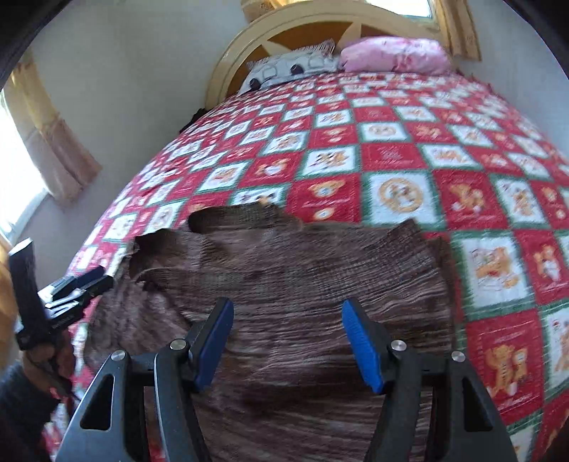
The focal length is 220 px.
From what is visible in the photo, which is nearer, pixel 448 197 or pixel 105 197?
pixel 448 197

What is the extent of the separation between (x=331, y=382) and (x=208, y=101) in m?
1.911

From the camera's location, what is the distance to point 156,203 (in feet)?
1.334

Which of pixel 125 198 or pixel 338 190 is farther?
pixel 125 198

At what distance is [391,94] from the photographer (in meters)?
0.453

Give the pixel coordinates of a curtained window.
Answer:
(43,142)

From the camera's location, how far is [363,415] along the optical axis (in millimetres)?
99

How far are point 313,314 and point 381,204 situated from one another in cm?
13.9

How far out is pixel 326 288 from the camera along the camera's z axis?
0.167 m

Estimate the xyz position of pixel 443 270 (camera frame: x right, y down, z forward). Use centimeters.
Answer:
(12.1, 2.0, 13.6)

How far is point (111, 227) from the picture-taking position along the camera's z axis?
0.457 m

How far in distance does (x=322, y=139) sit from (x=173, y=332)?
14.75 inches

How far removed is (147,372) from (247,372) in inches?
3.86

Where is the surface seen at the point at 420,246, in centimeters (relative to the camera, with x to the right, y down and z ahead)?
(10.6, 0.2, 15.1)

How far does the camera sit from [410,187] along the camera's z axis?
21.7 centimetres

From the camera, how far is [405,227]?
0.554 ft

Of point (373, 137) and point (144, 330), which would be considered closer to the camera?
point (144, 330)

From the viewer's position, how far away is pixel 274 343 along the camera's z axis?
0.503ft
